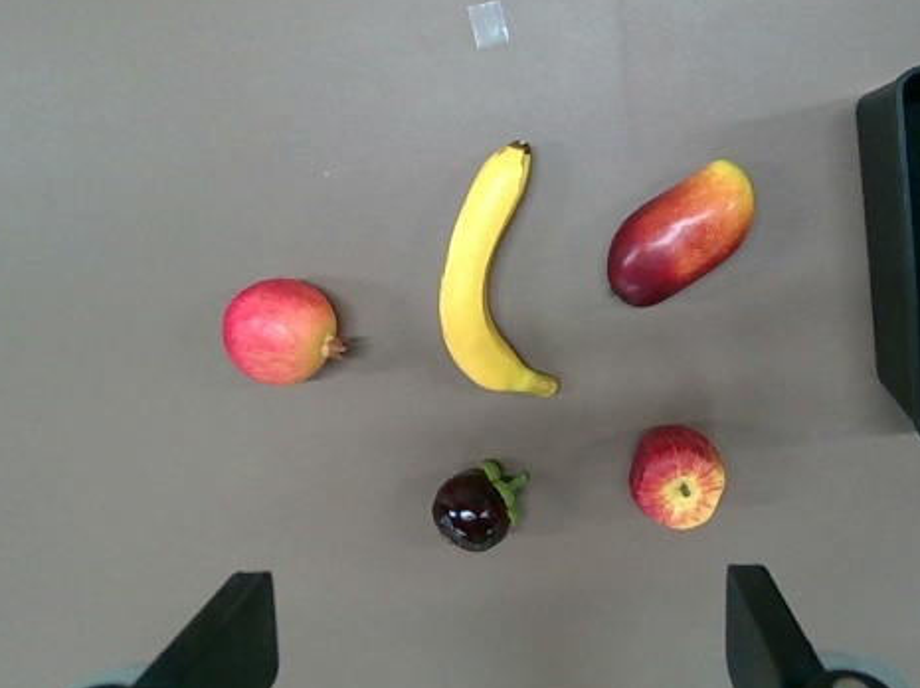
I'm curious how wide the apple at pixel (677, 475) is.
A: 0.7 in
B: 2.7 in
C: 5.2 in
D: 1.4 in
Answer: B
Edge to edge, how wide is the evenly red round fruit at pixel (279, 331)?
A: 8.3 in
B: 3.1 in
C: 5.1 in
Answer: B
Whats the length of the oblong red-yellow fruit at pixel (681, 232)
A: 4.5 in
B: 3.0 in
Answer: A
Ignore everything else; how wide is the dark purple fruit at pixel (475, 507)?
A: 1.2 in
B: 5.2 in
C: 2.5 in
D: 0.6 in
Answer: C
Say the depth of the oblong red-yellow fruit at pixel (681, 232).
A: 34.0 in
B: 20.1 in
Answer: B
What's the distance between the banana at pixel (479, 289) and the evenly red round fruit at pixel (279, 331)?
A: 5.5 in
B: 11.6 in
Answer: A
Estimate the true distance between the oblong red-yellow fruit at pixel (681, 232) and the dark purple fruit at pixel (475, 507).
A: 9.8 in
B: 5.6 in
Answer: A
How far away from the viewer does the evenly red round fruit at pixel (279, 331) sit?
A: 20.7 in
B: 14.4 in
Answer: A
